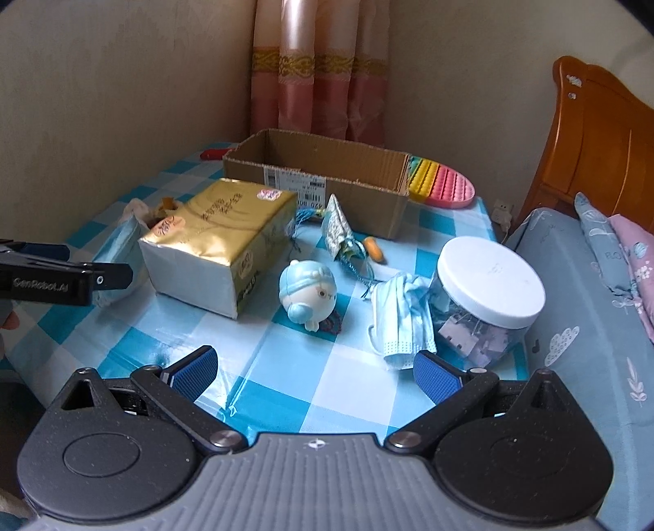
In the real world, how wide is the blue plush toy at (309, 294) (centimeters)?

4.5 centimeters

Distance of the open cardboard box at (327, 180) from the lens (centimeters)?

32.5 centimeters

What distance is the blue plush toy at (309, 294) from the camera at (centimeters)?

22.6 centimeters

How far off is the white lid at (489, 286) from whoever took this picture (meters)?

0.203 meters

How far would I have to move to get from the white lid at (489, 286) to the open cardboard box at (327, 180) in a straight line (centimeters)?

20.6 centimeters

